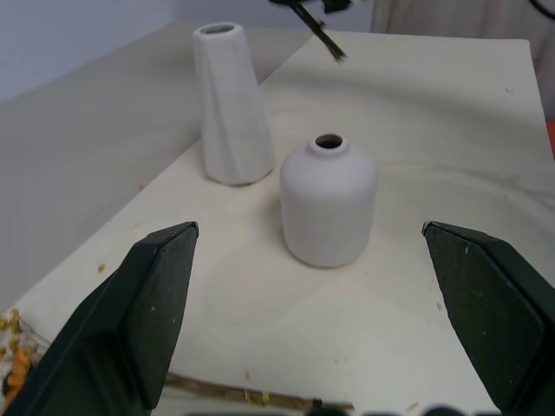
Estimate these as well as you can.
Q: how far away is point 495,172 from point 323,146
[inches] Digits only.
A: 8.5
Q: Estimate how far from the lens point 261,403 is. [inches] Digits only.
A: 7.8
Q: Please determine how far apart point 513,378 and point 261,403 are. [inches] Digits only.
A: 6.5
Q: Tell me the distance between point 366,264 and point 468,273. [inches] Digits only.
A: 7.5
Q: How far is point 366,264 beyond point 323,146 as seen from the camera? [inches] Digits only.
A: 1.5
